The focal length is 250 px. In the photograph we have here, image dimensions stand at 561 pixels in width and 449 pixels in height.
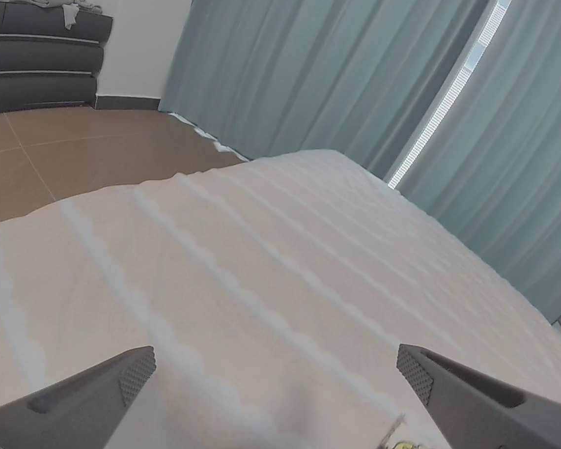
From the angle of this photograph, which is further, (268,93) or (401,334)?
(268,93)

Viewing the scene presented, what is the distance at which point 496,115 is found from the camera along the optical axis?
2.902 feet

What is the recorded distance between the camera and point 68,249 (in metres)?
0.155

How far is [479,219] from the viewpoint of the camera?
1.066 meters

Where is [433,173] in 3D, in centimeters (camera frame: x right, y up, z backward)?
(73.6, 24.4, -110.4)

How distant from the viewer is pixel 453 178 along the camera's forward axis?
1068 mm

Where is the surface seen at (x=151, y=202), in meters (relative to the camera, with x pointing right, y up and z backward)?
(-0.134, 0.023, -0.245)

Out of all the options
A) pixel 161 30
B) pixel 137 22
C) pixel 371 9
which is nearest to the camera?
pixel 371 9

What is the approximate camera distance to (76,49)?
2.988 ft

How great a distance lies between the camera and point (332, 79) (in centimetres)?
118.5

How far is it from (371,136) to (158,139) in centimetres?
119.2

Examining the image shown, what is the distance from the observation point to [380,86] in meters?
1.088

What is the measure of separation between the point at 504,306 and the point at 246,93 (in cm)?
157.7

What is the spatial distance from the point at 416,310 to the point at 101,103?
1.791 meters

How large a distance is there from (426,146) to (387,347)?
114.0cm

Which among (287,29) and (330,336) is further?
(287,29)

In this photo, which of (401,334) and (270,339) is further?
(401,334)

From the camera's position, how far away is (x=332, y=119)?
125.7cm

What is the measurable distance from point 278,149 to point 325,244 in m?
1.226

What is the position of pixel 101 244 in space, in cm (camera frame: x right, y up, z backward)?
(-14.2, -1.6, -17.5)

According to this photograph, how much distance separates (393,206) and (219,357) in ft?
2.153

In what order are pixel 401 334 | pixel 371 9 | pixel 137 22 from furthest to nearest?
pixel 137 22
pixel 371 9
pixel 401 334

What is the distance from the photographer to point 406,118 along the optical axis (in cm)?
105.4
